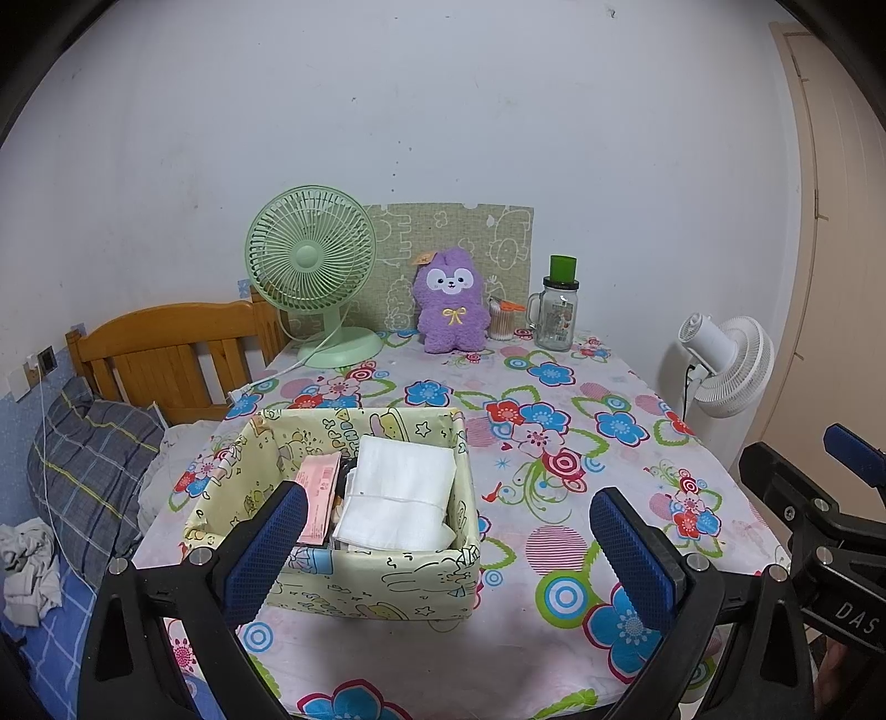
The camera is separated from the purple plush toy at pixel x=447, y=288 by 65 cm.
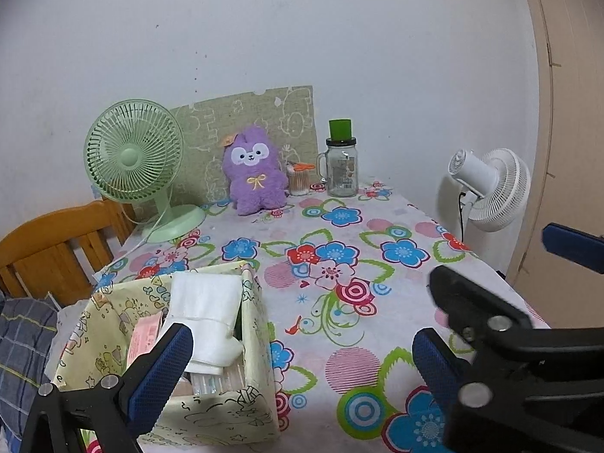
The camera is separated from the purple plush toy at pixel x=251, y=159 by 60 cm.
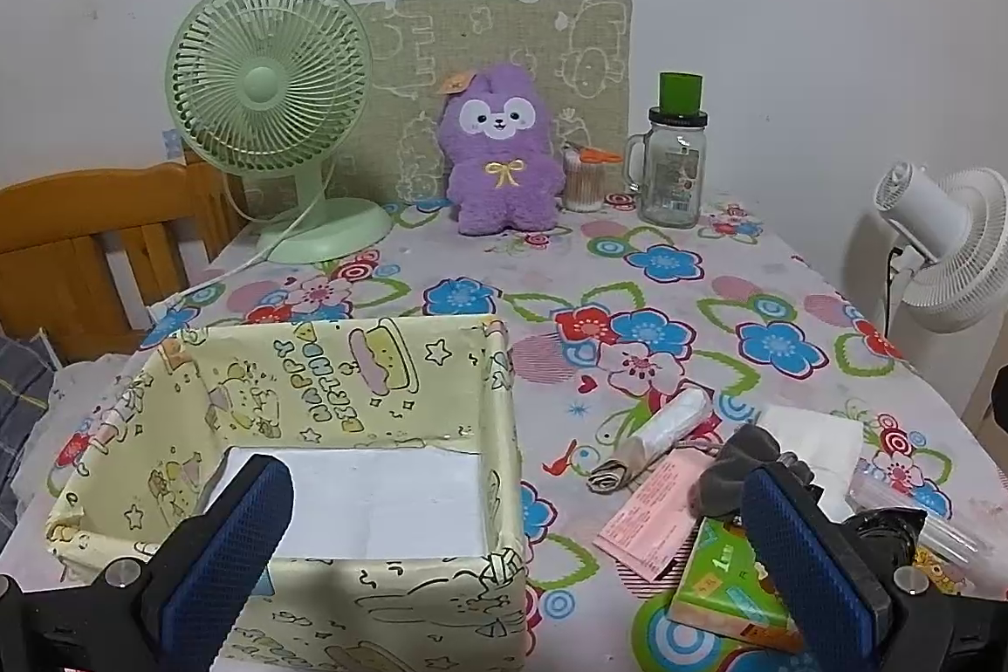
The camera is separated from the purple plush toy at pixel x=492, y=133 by 62 cm.
